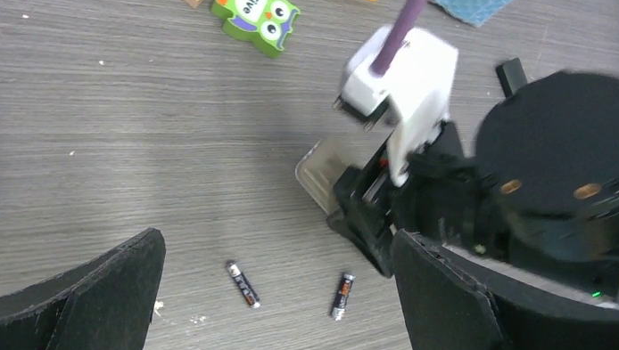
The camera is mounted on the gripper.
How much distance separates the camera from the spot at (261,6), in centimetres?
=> 33.6 cm
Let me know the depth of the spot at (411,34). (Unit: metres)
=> 0.202 m
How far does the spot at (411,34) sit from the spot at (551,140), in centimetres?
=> 9.4 cm
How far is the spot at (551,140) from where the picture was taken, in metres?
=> 0.137 m
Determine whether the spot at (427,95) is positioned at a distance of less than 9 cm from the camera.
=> No
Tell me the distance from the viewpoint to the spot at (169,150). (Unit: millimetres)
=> 302 mm
